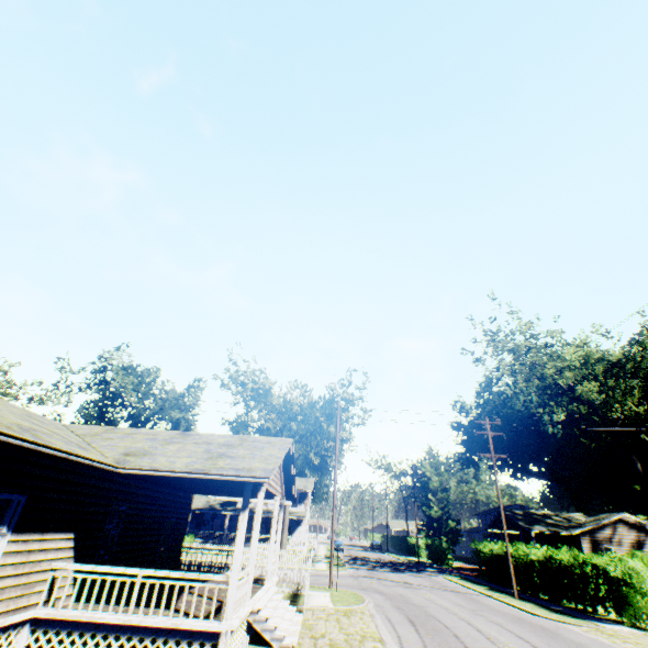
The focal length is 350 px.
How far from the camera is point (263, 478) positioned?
389 inches

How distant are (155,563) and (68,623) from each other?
705cm

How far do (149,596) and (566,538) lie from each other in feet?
148

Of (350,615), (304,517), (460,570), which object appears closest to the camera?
(350,615)

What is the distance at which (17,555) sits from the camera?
27.0 feet

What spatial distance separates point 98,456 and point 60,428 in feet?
15.2

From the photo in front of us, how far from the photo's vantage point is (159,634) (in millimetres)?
8640

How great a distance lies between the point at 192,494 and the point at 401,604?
41.6 feet

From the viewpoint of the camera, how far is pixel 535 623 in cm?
1638

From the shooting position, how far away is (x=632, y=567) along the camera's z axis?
17642mm

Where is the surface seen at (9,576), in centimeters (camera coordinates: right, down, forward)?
(-728, 589, 805)

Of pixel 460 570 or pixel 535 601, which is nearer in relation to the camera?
pixel 535 601

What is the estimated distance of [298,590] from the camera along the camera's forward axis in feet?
63.1

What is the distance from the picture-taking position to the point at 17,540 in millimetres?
8215

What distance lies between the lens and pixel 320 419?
131 feet

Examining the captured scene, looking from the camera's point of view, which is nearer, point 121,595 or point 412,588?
point 121,595

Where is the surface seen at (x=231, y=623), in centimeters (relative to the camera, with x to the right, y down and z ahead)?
(-232, 753, 865)

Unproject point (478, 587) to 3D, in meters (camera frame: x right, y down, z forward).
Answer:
(11.86, 20.44, 26.68)

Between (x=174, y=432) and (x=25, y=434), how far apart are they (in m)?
8.95

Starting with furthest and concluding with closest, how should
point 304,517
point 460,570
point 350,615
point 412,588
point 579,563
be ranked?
point 304,517, point 460,570, point 412,588, point 579,563, point 350,615

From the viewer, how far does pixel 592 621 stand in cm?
1732

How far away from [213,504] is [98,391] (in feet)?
132

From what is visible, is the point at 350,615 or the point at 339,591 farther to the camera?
the point at 339,591
